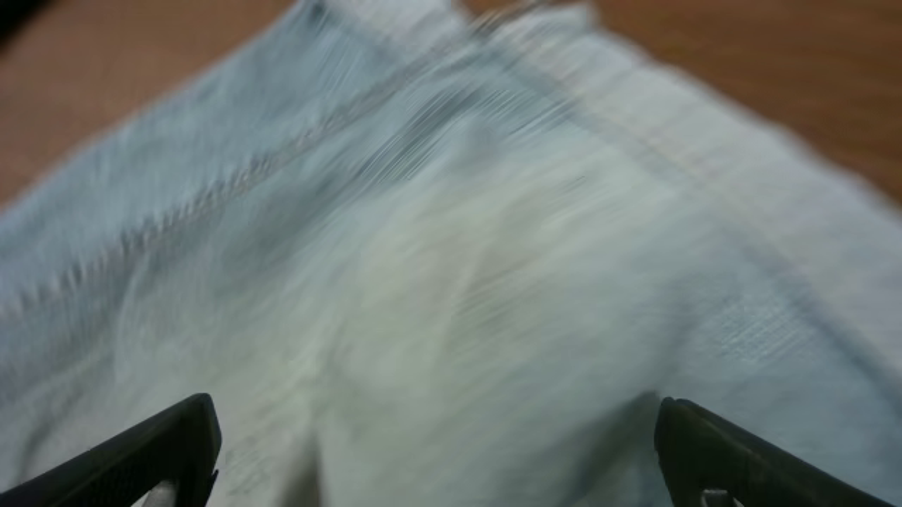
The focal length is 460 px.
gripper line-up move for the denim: left: 0.1 in and up: 0.5 in
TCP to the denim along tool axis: 2.7 in
